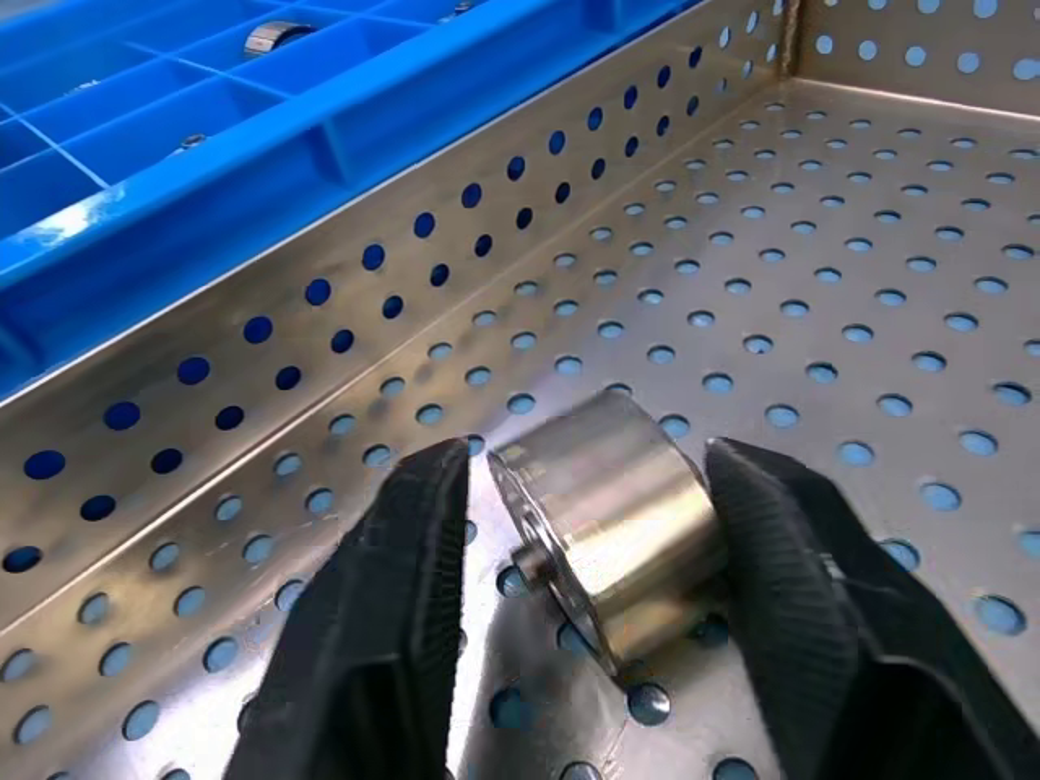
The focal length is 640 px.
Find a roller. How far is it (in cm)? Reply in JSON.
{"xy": [616, 520], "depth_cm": 8.9}
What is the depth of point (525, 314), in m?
0.165
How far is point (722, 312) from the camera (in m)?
0.154
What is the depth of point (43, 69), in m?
0.259
